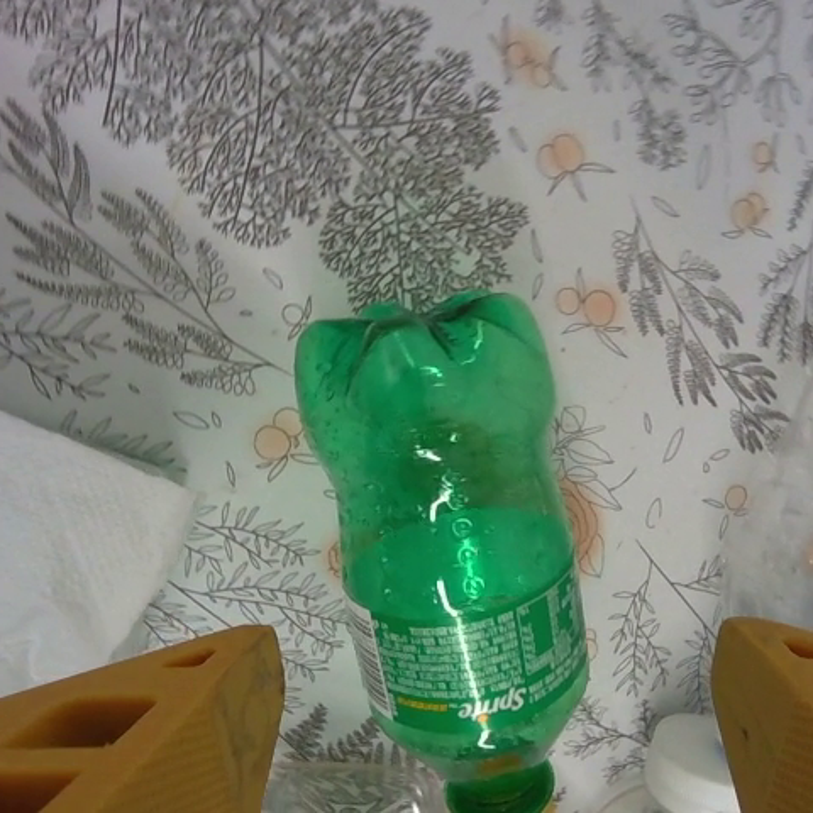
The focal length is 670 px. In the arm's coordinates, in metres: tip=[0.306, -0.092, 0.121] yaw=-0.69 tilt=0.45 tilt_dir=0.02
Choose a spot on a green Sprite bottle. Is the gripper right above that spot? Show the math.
Green Sprite bottle: pixel (449, 542)
Where the gripper would land: (407, 528)
Gap right in the image ≈ 0.009 m
Gap up in the image ≈ -0.004 m
Image right, in the arm's axes = (cos(yaw), sin(yaw)) = (cos(-0.69), sin(-0.69)) = (0.771, -0.637)
Image up, in the arm's axes = (-sin(yaw), cos(yaw)) = (0.637, 0.771)
Move = gap right × image right + gap up × image up = 0.009 × (0.771, -0.637) + (-0.004) × (0.637, 0.771) = (0.004, -0.009) m
New position = tip + move = (0.306, -0.092) + (0.004, -0.009) = (0.310, -0.101) m
Length of the move = √(0.004² + (-0.009)²) = 0.010 m
Lined up (within 0.02 m)? 0.010 < 0.02, so yes
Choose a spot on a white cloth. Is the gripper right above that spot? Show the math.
White cloth: pixel (34, 542)
Where the gripper would land: (407, 528)
Gap right in the image ≈ -0.070 m
Gap up in the image ≈ 0.007 m (as if seen from straight overhead; perspective puts the point's pixel below the landing spot)
Image right, in the arm's axes = (cos(yaw), sin(yaw)) = (cos(-0.69), sin(-0.69)) = (0.771, -0.637)
Image up, in the arm's axes = (-sin(yaw), cos(yaw)) = (0.637, 0.771)
Move = gap right × image right + gap up × image up = -0.070 × (0.771, -0.637) + 0.007 × (0.637, 0.771) = (-0.050, 0.050) m
New position = tip + move = (0.306, -0.092) + (-0.050, 0.050) = (0.256, -0.042) m
Length of the move = √((-0.050)² + 0.050²) = 0.071 m
Lined up (within 0.02 m)? 0.071 ≥ 0.02, so no
